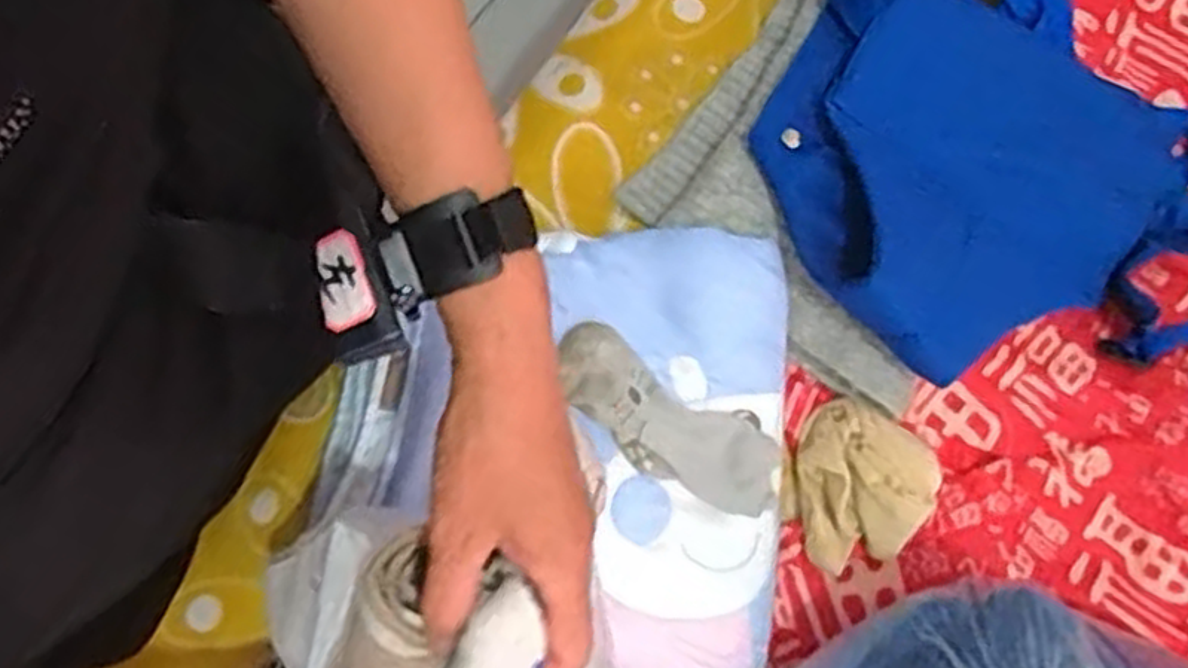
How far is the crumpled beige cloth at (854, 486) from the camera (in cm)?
63.1
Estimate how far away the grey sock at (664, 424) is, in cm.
61.3
